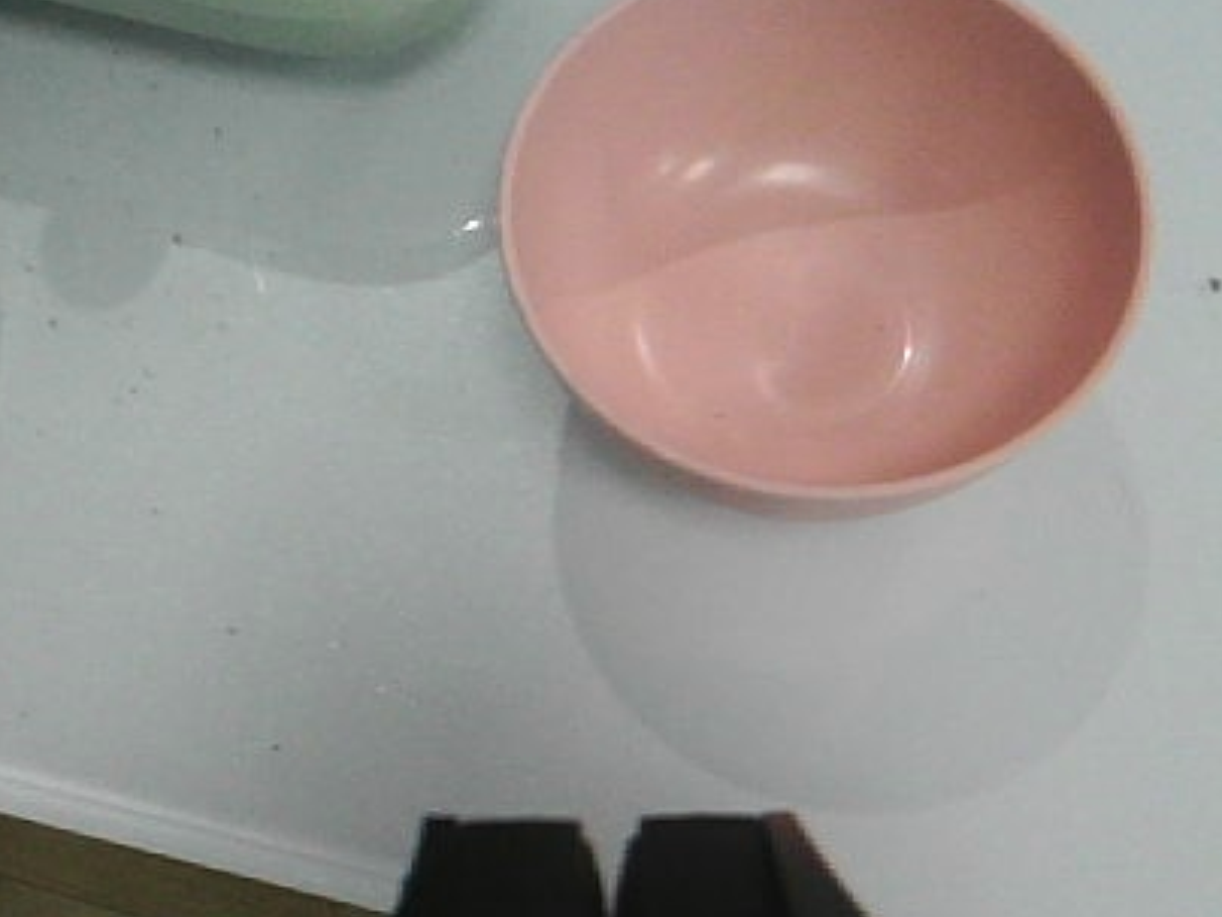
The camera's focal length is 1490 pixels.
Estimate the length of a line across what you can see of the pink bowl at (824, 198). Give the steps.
True size ≈ 13.4 cm
Edges: (503, 225), (1144, 225)
Size in pixels = 1144 − 503 = 641 px
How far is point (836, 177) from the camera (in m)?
0.36
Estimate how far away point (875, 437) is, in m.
0.35
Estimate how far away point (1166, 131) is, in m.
0.39
